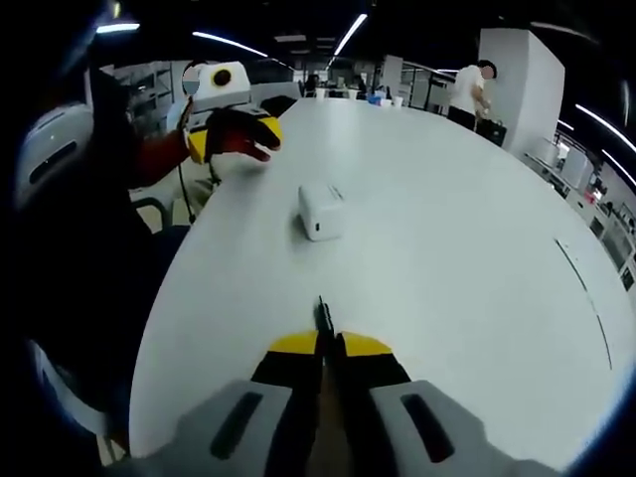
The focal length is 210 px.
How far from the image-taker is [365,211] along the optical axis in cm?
22.8

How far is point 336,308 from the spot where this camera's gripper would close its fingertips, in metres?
0.018

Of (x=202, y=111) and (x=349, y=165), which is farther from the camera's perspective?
(x=349, y=165)

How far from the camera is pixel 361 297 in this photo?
14.9 centimetres

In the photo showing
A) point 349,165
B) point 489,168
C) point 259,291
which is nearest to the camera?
point 259,291

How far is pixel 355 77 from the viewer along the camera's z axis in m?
4.396

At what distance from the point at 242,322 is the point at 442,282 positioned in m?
0.160

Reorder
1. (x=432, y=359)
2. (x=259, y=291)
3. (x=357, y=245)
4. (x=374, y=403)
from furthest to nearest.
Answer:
(x=357, y=245) → (x=259, y=291) → (x=432, y=359) → (x=374, y=403)

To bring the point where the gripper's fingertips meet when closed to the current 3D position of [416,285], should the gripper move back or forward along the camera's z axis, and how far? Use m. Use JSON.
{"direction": "forward", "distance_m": 0.029}

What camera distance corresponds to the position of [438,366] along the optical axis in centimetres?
10.8

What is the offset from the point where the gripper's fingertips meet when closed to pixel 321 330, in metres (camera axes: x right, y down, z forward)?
(-0.015, 0.000, 0.001)

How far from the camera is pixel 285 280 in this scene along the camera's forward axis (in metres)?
0.157

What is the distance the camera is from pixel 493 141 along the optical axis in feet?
5.663

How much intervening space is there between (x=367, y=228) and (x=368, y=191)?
76mm

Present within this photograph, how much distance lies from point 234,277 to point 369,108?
3.777 feet

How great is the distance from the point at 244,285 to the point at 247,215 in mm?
93

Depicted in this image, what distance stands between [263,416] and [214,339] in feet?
0.302

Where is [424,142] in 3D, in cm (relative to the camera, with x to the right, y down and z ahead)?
(26.9, -28.2, 49.4)

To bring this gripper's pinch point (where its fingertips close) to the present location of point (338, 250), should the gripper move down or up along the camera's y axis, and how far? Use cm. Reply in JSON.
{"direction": "up", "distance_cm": 4.9}

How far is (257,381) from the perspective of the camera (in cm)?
6.5

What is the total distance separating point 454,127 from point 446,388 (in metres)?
1.324

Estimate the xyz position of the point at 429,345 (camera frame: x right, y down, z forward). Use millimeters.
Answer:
(69, 69, 120)

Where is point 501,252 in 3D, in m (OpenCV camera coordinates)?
(0.206, 0.011, 0.188)

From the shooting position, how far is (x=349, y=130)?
50.3cm

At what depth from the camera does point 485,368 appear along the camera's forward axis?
10.0cm

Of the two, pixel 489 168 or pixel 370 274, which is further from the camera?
pixel 489 168

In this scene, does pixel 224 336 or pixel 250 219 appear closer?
pixel 224 336
